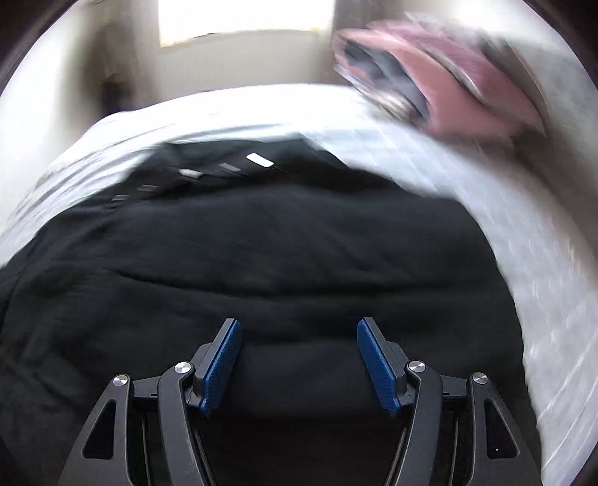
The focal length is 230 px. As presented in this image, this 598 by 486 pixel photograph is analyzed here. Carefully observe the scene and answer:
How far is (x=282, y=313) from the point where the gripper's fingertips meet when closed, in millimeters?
13

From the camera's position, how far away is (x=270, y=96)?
0.65 metres

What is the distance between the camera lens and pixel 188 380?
0.227 feet

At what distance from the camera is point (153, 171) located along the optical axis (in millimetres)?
243

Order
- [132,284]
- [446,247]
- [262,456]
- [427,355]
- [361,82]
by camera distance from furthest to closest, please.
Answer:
[361,82], [446,247], [132,284], [427,355], [262,456]

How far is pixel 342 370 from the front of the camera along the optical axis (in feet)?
0.35

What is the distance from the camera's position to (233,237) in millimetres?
162

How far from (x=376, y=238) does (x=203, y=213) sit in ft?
0.45

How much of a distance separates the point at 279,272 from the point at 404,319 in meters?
0.08

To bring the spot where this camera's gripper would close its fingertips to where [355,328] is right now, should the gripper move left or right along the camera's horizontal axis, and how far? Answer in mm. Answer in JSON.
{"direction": "right", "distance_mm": 31}

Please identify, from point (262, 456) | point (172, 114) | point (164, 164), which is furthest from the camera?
point (172, 114)

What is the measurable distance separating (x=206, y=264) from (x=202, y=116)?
1.866 ft

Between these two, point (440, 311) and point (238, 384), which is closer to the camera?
point (238, 384)

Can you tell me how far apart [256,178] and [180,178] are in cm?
9.2

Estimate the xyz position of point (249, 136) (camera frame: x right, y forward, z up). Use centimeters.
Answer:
(-9.4, 37.6, 23.4)

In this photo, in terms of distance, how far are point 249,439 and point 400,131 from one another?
61.0 cm

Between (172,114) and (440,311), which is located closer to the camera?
(440,311)

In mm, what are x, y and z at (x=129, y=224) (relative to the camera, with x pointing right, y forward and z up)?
(-159, 169, 35)

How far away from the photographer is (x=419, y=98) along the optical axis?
470mm

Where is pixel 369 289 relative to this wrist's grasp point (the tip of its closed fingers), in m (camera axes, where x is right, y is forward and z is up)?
(0.042, 0.010, 0.020)

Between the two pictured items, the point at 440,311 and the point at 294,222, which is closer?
the point at 440,311

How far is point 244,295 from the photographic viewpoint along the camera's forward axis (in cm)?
13.8

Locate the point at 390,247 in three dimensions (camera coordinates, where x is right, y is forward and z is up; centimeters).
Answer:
(6.4, 15.6, 1.0)

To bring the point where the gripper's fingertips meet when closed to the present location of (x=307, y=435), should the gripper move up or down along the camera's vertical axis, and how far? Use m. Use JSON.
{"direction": "down", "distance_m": 0.049}

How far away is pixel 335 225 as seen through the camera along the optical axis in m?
0.17

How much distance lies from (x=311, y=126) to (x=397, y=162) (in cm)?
20.7

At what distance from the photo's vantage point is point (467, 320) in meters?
0.12
